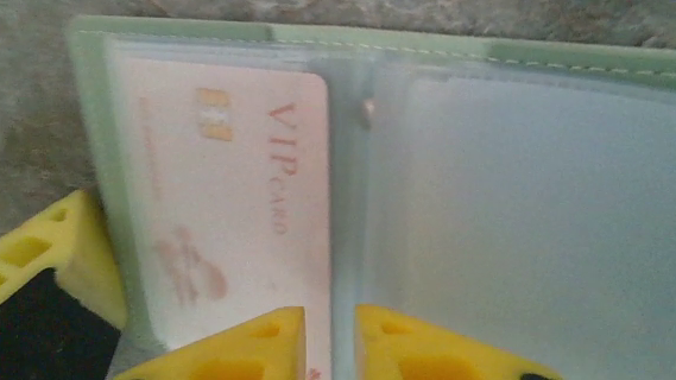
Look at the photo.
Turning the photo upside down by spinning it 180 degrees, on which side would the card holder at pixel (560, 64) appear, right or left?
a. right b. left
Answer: b
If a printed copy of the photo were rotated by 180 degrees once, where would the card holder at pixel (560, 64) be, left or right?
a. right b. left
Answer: b
